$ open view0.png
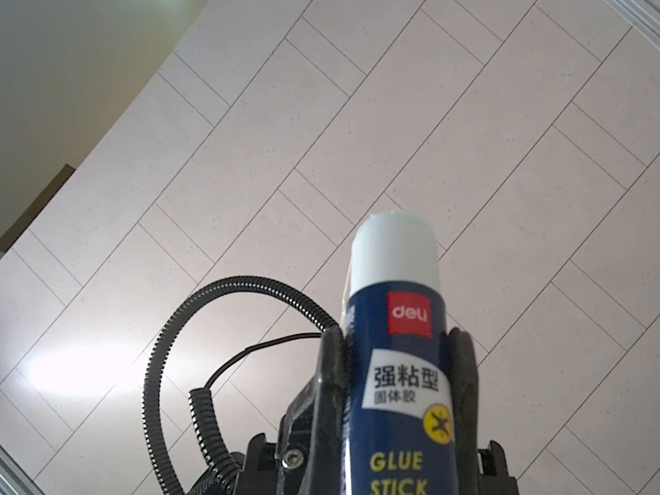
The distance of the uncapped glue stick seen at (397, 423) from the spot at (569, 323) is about 23.5 inches.
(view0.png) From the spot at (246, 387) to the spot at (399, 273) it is 24.7 inches.
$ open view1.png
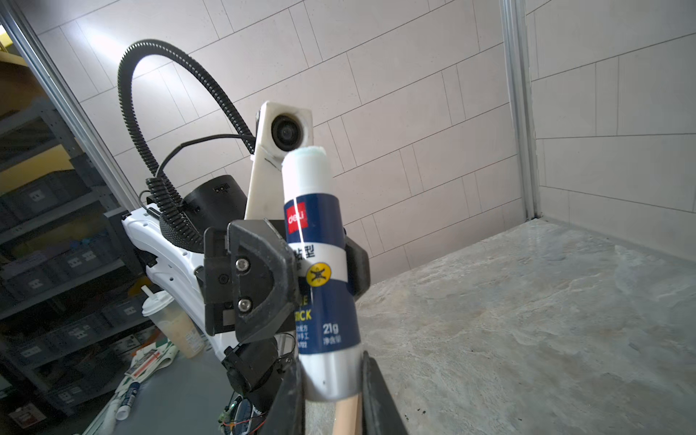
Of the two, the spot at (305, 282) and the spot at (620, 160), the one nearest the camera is the spot at (305, 282).
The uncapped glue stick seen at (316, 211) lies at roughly 3.8 inches from the camera.
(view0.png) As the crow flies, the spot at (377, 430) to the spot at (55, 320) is 31.9 inches.
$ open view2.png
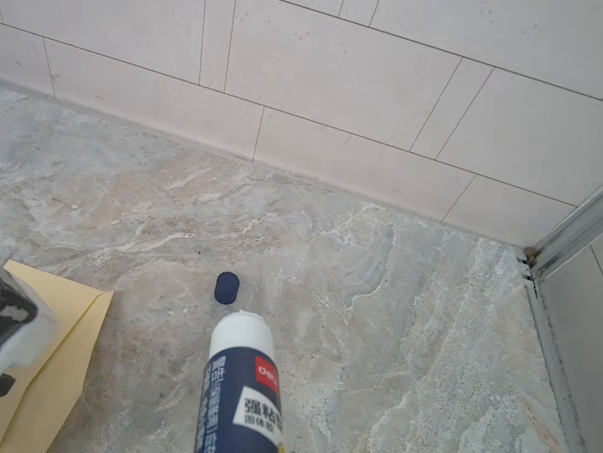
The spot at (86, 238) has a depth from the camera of 16.0 inches.
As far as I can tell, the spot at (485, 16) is 18.3 inches from the camera.
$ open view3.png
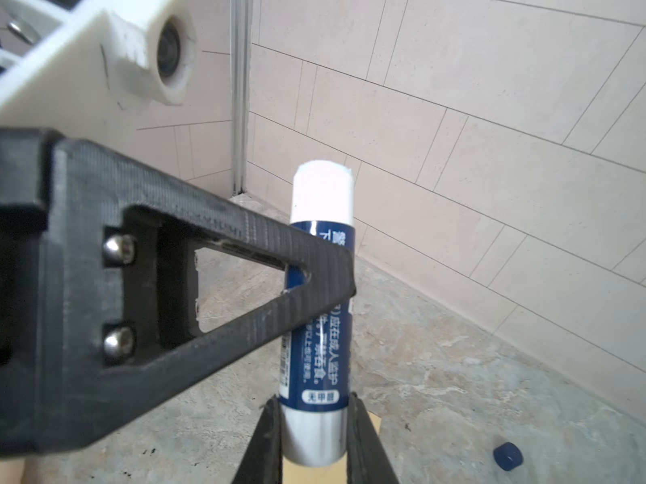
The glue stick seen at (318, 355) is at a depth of 3.3 inches.
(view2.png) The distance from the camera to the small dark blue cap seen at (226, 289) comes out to 15.4 inches.
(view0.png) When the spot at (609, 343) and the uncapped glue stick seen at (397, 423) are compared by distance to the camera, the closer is the uncapped glue stick seen at (397, 423).
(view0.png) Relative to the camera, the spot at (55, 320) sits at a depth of 31.1 inches.
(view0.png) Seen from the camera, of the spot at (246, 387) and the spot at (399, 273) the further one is the spot at (246, 387).
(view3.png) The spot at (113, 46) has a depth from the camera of 3.7 inches.
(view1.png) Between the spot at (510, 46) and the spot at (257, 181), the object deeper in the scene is the spot at (510, 46).
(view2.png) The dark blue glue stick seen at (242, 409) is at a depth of 3.7 inches.
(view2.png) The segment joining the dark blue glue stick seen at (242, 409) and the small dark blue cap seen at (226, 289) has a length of 12.0 inches.
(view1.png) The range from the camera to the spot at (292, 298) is 3.4 inches.
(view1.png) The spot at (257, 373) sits 16.3 inches from the camera.
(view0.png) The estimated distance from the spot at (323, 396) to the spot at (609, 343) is 23.9 inches.
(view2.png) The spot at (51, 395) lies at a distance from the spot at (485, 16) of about 22.2 inches.
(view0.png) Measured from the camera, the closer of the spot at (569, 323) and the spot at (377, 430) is the spot at (377, 430).
